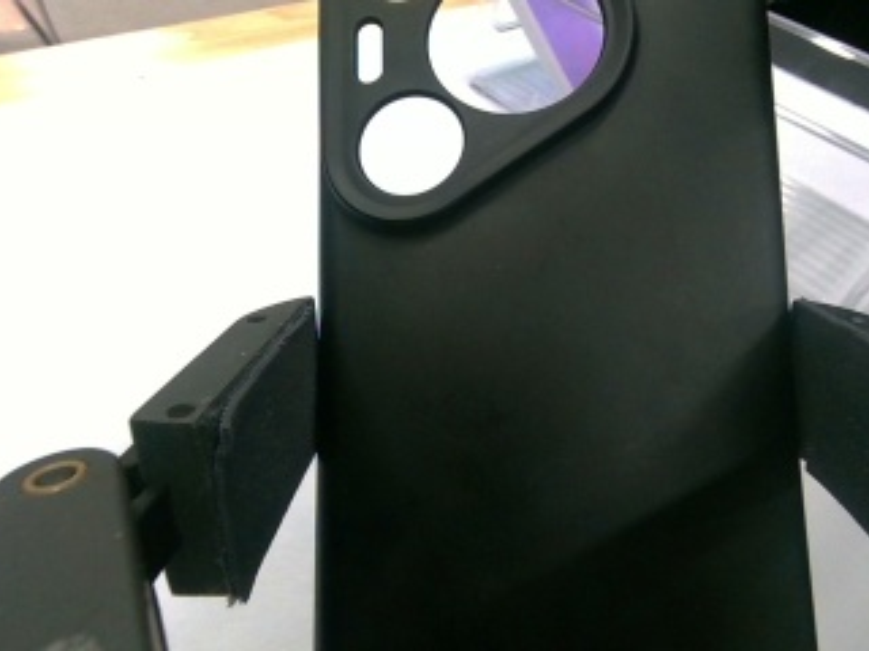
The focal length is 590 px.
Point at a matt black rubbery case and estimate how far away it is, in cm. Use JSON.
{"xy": [558, 511], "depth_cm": 9.2}
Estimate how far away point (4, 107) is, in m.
0.291
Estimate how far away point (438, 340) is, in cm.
9.4
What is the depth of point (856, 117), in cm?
29.2
